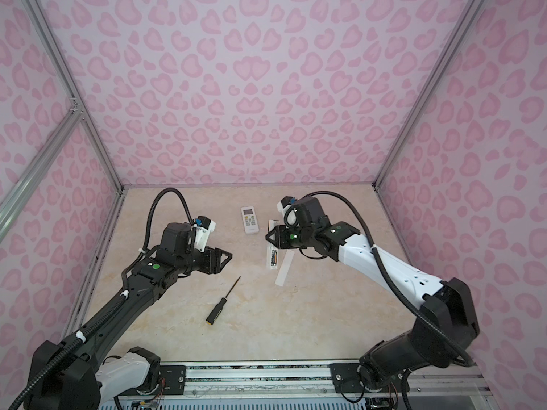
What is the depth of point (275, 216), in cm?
112.7
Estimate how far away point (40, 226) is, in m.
0.79
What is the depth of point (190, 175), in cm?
122.1
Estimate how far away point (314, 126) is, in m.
1.04
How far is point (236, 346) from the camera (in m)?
0.81
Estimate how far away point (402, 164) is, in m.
1.11
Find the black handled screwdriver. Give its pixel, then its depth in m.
(216, 311), 0.853 m
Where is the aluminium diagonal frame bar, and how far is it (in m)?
(48, 150), 0.775 m
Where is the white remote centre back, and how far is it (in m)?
(249, 217), 1.100 m
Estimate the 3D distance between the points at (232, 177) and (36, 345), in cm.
89.2
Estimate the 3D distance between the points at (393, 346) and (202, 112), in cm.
89.3
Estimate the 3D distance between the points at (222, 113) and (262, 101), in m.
0.15
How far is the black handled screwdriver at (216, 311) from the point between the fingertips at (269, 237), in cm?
28.7
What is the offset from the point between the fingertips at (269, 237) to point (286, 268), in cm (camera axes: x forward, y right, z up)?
12.1, 7.6, -12.5
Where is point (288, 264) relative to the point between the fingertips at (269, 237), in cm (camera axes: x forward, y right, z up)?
12.7, 8.5, -11.3
